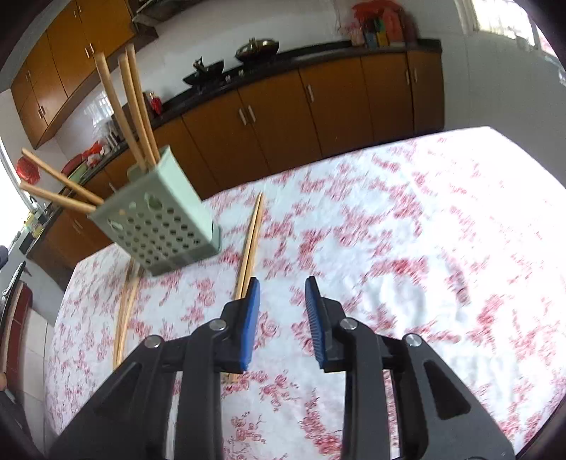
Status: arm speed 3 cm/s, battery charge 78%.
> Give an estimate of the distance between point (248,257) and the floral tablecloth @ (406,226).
19.1 centimetres.
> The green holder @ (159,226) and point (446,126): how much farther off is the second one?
106.3 centimetres.
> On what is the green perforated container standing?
The green perforated container is standing on a table covered with a floral cloth.
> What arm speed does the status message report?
The reported arm speed is 3 cm/s.
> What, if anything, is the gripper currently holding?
The gripper is not holding anything, as its fingers are open.
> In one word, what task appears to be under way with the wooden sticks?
Tidying
